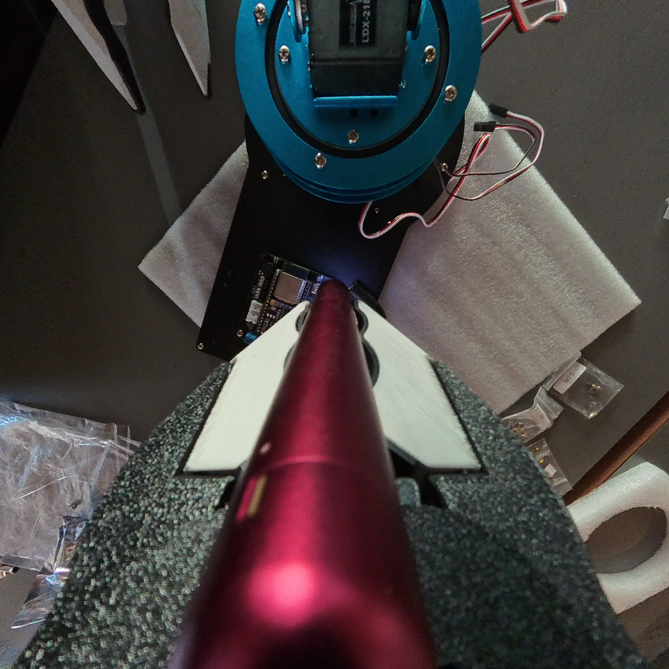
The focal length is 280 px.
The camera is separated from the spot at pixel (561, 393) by 248 millimetres.
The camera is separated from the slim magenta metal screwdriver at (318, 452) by 54 millimetres.
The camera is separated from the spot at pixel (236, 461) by 64 millimetres.
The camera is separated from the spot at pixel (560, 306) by 234 millimetres.
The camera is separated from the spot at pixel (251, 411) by 77 millimetres.
